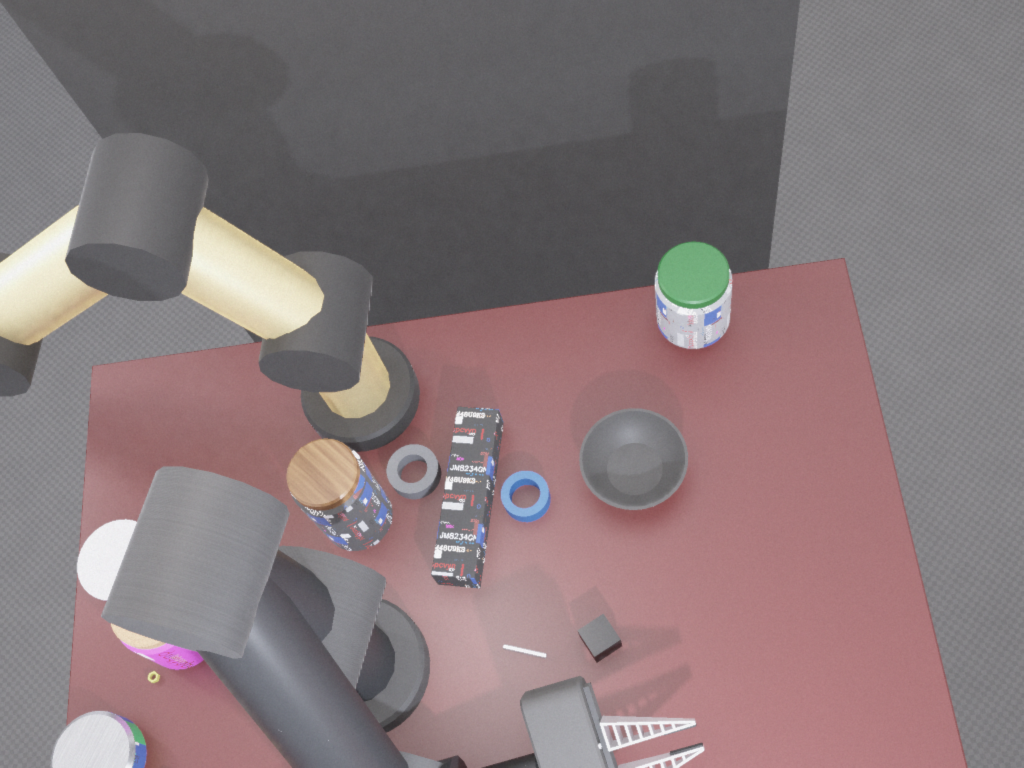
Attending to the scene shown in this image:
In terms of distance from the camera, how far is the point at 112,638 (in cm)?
121.8

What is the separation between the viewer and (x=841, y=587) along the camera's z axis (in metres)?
1.138

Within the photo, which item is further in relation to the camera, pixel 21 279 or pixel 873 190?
pixel 873 190

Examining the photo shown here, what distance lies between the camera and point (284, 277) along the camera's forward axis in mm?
1051

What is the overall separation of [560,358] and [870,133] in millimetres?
1323

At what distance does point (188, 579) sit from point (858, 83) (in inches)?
77.65

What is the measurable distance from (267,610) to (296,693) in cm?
8.0

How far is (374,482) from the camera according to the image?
1162 mm

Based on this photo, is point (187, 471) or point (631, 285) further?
point (631, 285)

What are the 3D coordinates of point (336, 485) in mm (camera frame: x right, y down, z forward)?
(-163, 94, 1100)

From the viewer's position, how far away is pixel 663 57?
4.776ft

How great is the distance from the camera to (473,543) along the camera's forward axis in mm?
1167

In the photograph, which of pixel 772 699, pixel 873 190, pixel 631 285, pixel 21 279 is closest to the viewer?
pixel 21 279

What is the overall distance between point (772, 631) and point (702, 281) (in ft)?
1.139

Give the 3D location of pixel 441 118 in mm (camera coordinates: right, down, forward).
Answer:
(-91, -342, 1525)

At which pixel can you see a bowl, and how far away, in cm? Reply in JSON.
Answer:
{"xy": [633, 459], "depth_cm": 121.6}

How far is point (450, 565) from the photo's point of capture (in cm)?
116.1

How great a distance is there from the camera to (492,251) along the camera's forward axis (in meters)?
1.828
